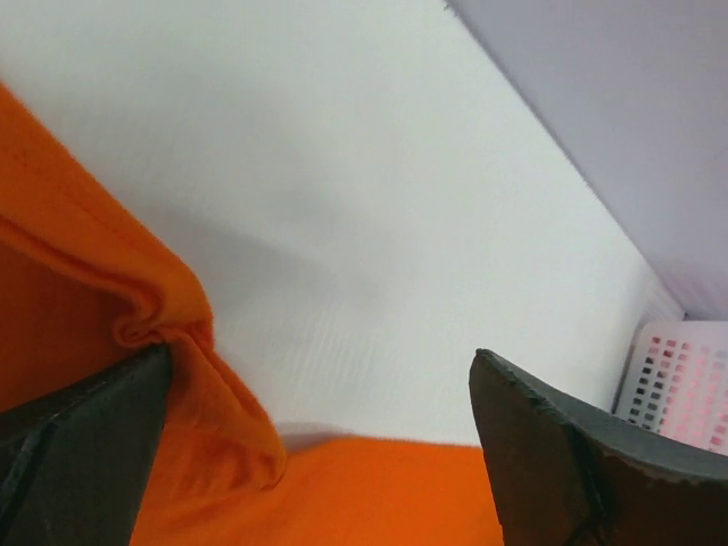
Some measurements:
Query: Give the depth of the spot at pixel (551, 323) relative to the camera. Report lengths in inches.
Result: 13.4in
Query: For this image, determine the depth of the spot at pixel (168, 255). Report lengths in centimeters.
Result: 13.8cm
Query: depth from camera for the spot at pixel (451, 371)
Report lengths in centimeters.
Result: 26.1cm
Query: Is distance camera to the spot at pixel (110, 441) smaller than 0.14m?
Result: yes
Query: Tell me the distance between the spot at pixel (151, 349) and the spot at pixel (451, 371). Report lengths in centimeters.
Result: 16.7cm
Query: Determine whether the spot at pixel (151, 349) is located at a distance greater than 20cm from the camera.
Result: no
